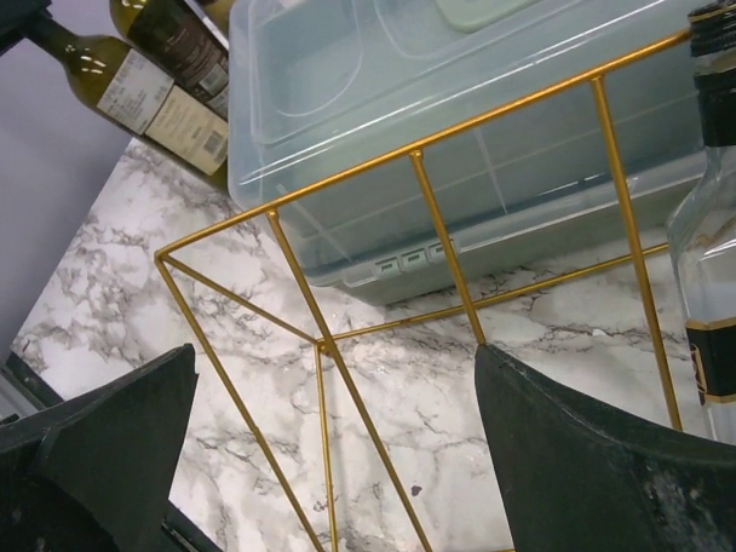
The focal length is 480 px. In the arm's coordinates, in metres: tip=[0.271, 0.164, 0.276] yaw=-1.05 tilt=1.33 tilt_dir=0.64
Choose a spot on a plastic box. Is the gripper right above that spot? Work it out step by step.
Plastic box: at (341, 81)
Spot straight below the gripper: (495, 447)
Gap right in the picture ≈ -0.018 m
Gap up in the picture ≈ 0.174 m
Picture right, in the arm's axes = (cos(yaw), sin(yaw)) = (cos(-1.05), sin(-1.05)) = (0.498, -0.867)
Picture up, in the arm's axes = (-sin(yaw), cos(yaw)) = (0.867, 0.498)
Move = gap right × picture right + gap up × picture up = -0.018 × (0.498, -0.867) + 0.174 × (0.867, 0.498) = (0.142, 0.102) m
Goal = tip + move = (0.271, 0.164) + (0.142, 0.102) = (0.413, 0.266) m
Length of the move = √(0.142² + 0.102²) = 0.175 m
Lined up (within 0.02 m)? 0.175 ≥ 0.02, so no
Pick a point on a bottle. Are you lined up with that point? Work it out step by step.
Bottle: at (113, 79)
Spot straight below the gripper: (495, 447)
Gap right in the picture ≈ -0.268 m
Gap up in the picture ≈ 0.327 m
Picture right, in the arm's axes = (cos(yaw), sin(yaw)) = (cos(-1.05), sin(-1.05)) = (0.498, -0.867)
Picture up, in the arm's axes = (-sin(yaw), cos(yaw)) = (0.867, 0.498)
Move = gap right × picture right + gap up × picture up = -0.268 × (0.498, -0.867) + 0.327 × (0.867, 0.498) = (0.150, 0.395) m
Goal = tip + move = (0.271, 0.164) + (0.150, 0.395) = (0.421, 0.559) m
Length of the move = √(0.150² + 0.395²) = 0.423 m
Lined up (within 0.02 m)? 0.423 ≥ 0.02, so no
